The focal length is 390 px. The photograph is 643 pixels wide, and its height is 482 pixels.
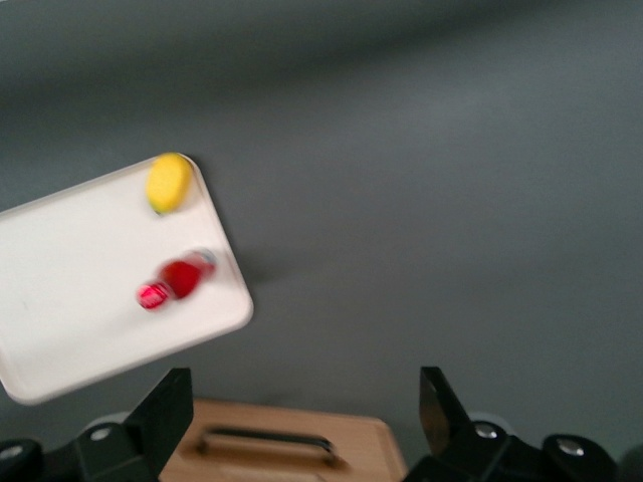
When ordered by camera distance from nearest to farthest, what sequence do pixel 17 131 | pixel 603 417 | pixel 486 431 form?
pixel 486 431 → pixel 17 131 → pixel 603 417

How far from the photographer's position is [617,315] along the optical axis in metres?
0.63

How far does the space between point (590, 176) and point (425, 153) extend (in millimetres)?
267

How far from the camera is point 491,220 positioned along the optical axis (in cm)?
59.2

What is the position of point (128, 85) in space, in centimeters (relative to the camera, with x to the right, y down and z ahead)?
(-27.3, -21.5, 53.0)

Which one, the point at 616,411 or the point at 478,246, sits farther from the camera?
the point at 616,411

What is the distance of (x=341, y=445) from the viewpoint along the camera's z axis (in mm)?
519

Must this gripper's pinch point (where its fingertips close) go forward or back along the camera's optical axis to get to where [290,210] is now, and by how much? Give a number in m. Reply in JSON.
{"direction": "forward", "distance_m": 0.411}

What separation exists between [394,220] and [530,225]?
0.713ft

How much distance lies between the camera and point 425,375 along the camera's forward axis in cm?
12.8

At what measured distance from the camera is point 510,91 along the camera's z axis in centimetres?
57.4

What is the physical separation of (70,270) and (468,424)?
1.974ft

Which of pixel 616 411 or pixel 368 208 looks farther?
pixel 616 411

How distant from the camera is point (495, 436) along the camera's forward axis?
0.09 metres

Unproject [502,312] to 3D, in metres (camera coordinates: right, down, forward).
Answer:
(0.280, 0.113, 0.610)

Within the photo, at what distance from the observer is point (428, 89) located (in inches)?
22.19

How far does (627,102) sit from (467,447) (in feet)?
2.33

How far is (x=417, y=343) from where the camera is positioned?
604mm

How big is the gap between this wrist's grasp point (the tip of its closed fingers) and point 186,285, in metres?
0.32

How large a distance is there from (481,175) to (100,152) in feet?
1.81

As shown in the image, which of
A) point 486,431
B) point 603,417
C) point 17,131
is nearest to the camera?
point 486,431

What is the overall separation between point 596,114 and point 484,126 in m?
0.18

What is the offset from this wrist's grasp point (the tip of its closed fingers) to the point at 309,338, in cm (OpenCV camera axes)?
(-1.5, 9.5, 43.3)

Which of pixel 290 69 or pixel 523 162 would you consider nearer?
pixel 290 69

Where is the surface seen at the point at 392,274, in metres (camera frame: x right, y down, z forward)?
(0.101, 0.050, 0.589)

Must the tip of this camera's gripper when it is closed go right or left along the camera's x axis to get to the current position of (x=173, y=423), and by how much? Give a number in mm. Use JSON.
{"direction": "left", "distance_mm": 40}

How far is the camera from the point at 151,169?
20.09 inches
